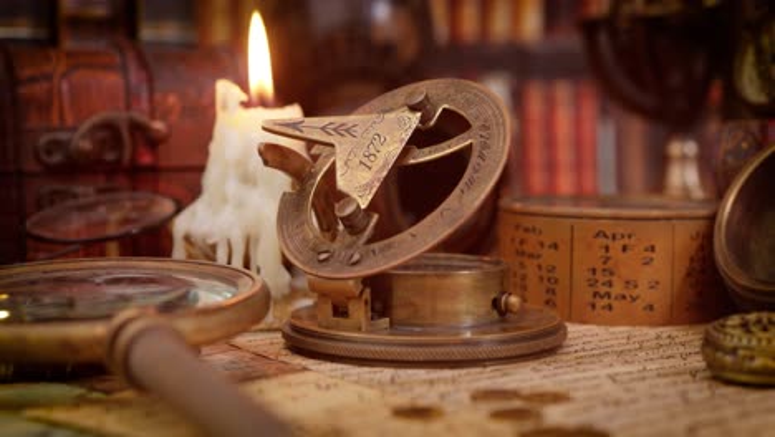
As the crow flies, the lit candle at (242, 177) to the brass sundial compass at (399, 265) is 0.066 meters.
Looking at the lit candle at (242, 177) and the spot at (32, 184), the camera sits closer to the lit candle at (242, 177).
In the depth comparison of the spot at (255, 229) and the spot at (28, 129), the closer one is the spot at (255, 229).
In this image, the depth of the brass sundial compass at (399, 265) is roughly 0.428 meters.
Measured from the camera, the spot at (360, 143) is 0.420 meters away.
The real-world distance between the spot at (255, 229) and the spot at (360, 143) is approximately 0.055 meters.
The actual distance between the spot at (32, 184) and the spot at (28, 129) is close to 0.020 meters.
